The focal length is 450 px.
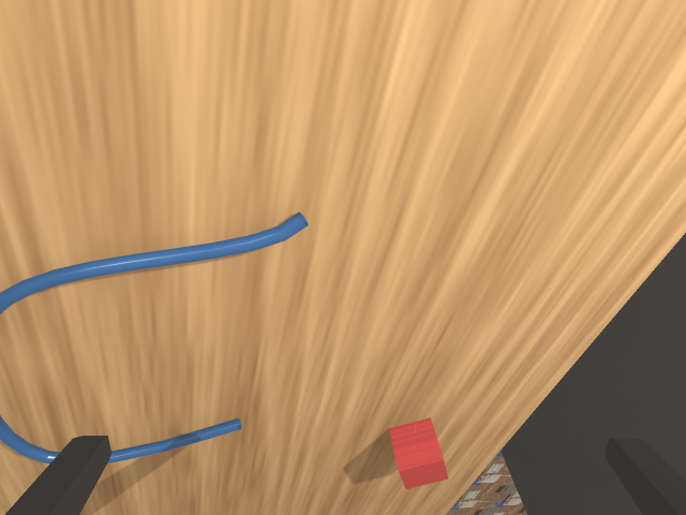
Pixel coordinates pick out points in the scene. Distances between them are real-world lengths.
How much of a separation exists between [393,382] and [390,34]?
0.605 ft

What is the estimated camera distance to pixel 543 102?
0.519ft

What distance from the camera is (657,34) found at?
148 millimetres

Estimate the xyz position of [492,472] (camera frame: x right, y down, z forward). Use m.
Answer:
(0.798, 1.147, 2.376)

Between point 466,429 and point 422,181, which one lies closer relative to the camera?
point 422,181

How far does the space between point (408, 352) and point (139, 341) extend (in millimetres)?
135

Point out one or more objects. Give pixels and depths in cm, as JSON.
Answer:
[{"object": "block", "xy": [418, 454], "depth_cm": 27.1}]

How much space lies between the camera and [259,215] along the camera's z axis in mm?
172

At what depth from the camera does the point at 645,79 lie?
0.518 ft

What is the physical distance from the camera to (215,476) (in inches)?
11.75

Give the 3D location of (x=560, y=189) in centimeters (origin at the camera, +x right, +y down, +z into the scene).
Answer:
(9.0, -2.8, 18.4)

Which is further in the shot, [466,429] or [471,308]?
[466,429]

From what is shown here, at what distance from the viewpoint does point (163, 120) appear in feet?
0.474

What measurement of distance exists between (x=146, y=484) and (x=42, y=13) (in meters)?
0.279

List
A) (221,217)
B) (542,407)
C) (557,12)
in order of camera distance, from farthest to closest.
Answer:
(542,407) → (221,217) → (557,12)

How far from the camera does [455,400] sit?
10.93 inches

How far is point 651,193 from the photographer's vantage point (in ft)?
0.629

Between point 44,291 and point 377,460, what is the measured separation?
0.237 meters
